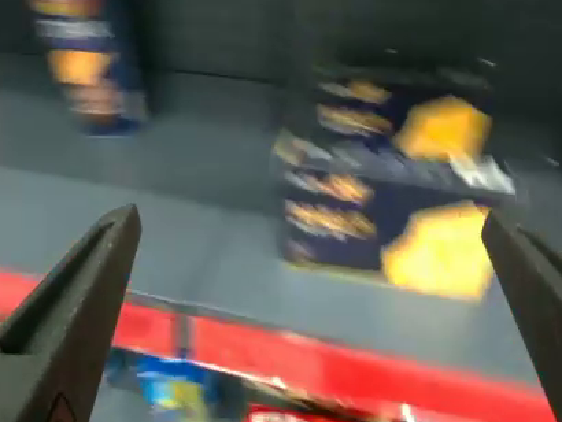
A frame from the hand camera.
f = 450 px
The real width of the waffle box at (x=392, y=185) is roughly 0.168 meters.
